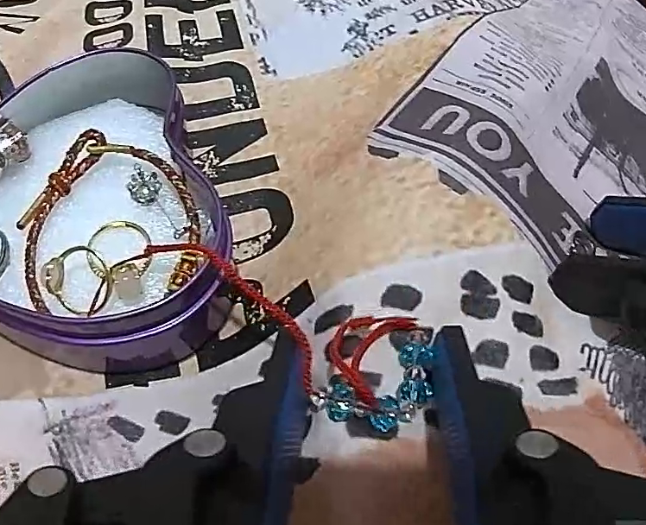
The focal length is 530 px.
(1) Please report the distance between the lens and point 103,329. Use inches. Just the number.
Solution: 4.8
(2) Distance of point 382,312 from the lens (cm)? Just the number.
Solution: 12.7
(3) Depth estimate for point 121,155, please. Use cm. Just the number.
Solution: 15.3
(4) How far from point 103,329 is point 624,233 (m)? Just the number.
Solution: 0.156
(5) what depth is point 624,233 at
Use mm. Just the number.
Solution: 152
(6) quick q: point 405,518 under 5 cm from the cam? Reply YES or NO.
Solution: NO
